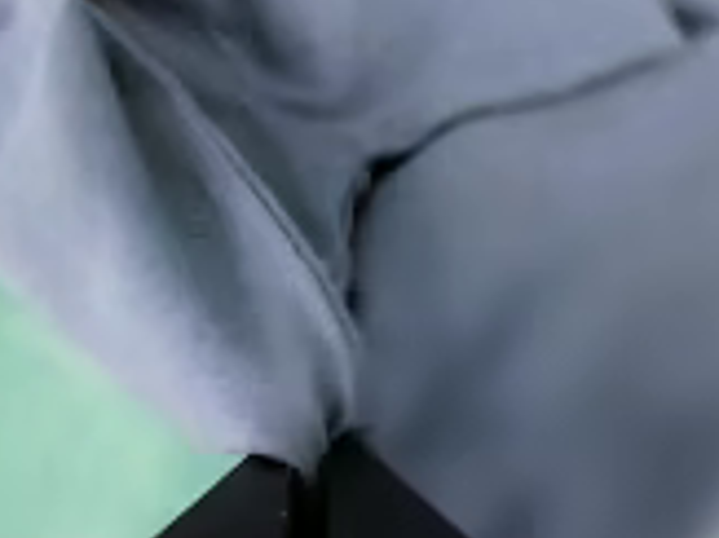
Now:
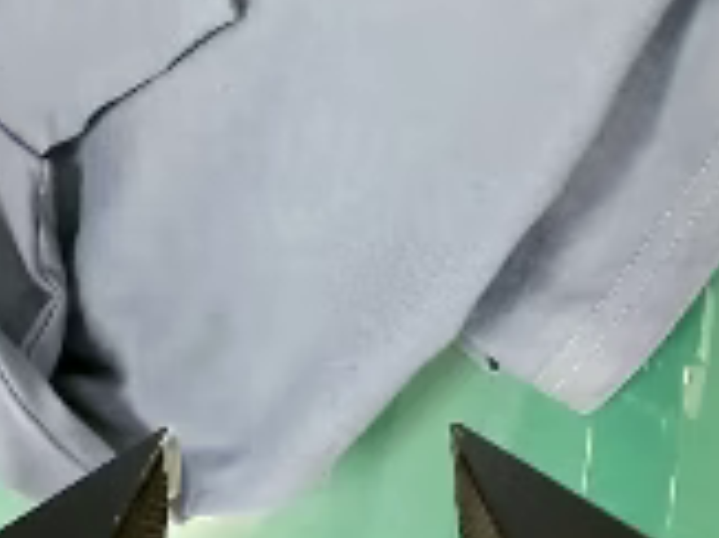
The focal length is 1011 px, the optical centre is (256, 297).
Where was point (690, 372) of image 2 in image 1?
out of view
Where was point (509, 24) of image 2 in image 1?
out of view
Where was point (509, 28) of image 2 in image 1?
out of view
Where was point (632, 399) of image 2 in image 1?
out of view
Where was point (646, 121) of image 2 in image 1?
out of view
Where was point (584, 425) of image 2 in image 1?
out of view
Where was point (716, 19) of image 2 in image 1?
out of view
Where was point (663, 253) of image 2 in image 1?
out of view
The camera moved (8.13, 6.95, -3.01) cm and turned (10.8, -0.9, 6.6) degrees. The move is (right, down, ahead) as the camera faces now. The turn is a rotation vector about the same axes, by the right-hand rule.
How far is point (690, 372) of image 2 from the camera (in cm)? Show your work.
Same point in image 1: out of view, so can't triangulate
Estimated depth ≈ 28.7 cm
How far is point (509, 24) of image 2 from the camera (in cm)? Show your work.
Same point in image 1: out of view, so can't triangulate
Estimated depth ≈ 27.4 cm
